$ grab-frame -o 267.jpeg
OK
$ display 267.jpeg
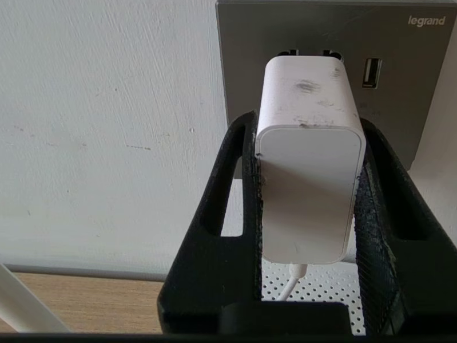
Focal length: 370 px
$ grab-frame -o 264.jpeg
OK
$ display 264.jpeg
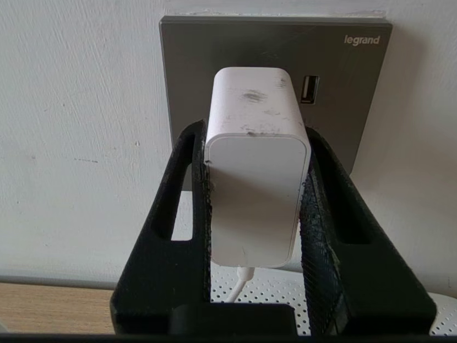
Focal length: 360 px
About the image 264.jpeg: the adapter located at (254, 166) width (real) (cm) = 2.9
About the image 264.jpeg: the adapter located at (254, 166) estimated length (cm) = 7.2
